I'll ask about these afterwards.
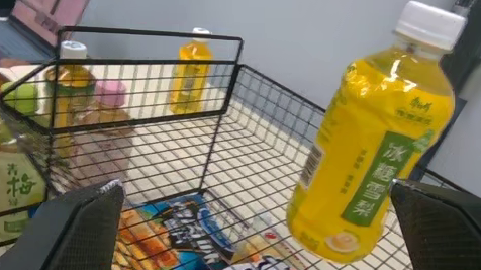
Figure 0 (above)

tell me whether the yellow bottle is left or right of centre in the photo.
Right.

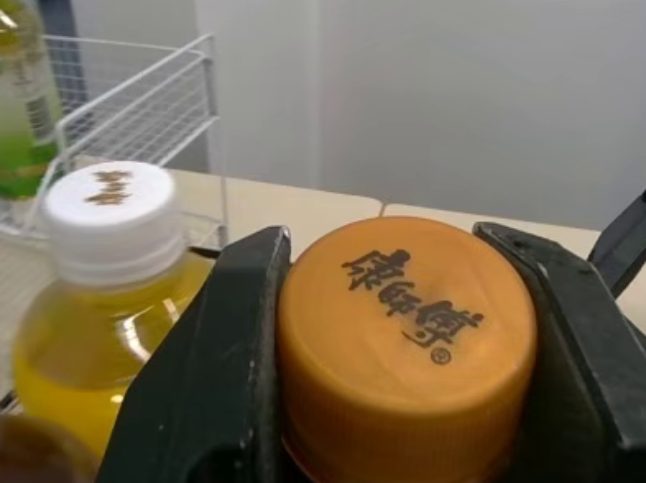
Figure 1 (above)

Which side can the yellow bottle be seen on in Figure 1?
Left.

